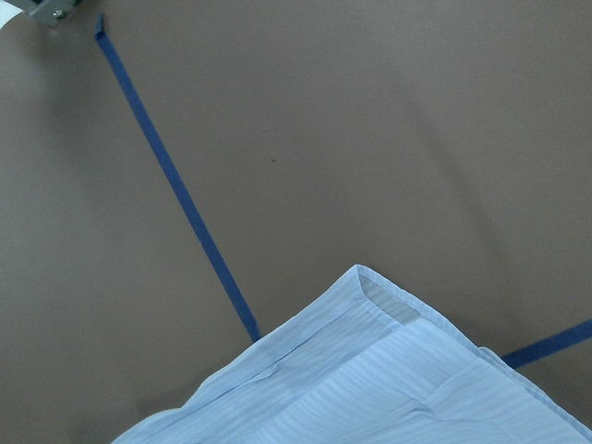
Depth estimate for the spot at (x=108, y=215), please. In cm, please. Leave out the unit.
34.3

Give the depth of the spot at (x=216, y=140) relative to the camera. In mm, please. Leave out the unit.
317

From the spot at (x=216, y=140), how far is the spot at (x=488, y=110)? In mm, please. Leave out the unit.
186

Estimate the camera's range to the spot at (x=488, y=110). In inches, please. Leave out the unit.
10.4

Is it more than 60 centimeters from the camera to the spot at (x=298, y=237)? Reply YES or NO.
NO

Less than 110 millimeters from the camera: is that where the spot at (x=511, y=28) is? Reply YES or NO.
NO

